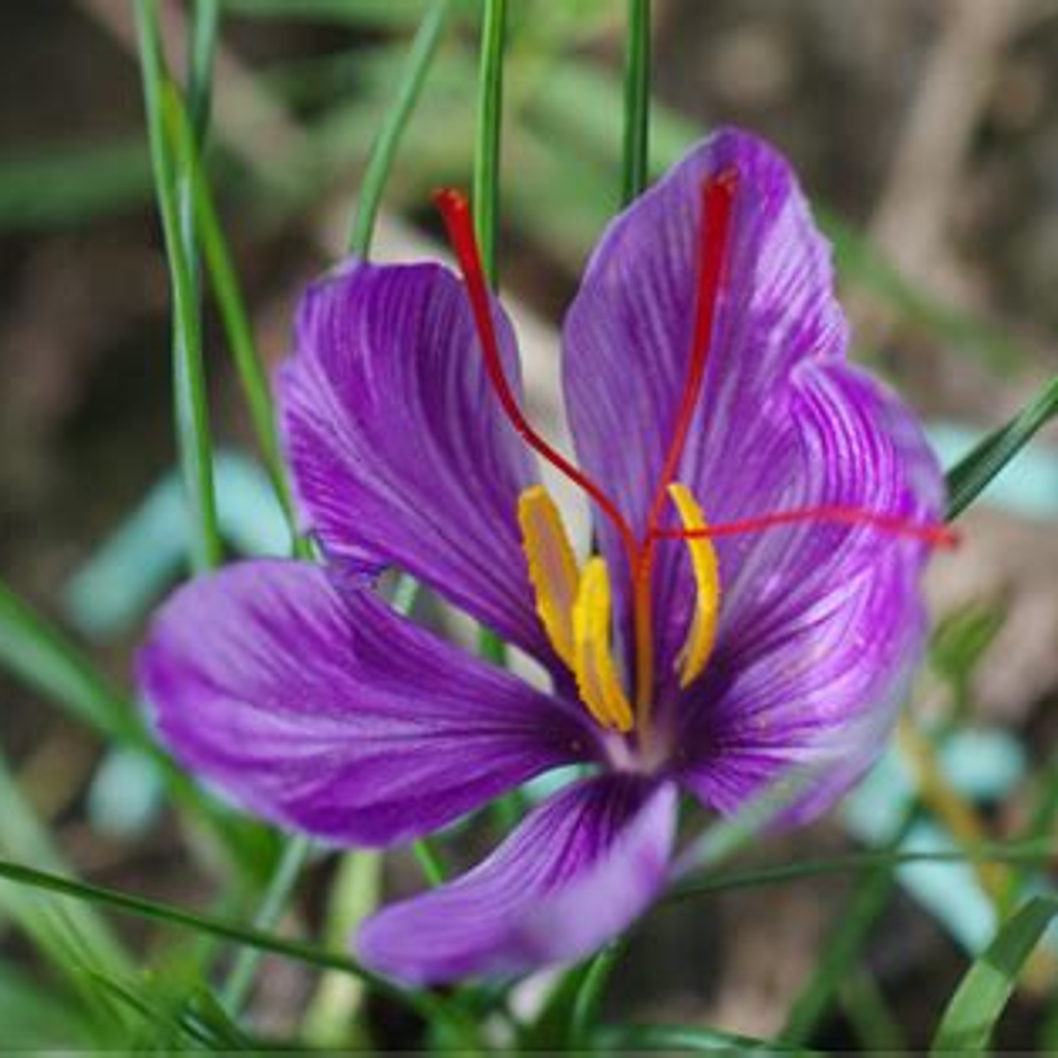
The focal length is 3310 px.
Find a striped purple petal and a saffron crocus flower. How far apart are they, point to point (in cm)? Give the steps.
Striped purple petal: at (341, 705), depth ≈ 24.4 cm
Saffron crocus flower: at (621, 631), depth ≈ 26.9 cm
Difference in the image plane ≈ 2.1 cm
Depth difference = 26.9 − 24.4 = 2.5 cm
Distance = √(difference in the image plane² + depth difference²) = √(2.1² + 2.5²) = 3.3 cm
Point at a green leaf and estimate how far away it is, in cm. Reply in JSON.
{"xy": [234, 315], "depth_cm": 27.6}
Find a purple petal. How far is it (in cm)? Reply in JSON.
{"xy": [658, 341], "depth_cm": 26.0}
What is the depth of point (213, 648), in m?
0.232
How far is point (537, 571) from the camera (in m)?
0.257
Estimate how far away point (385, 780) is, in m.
0.244
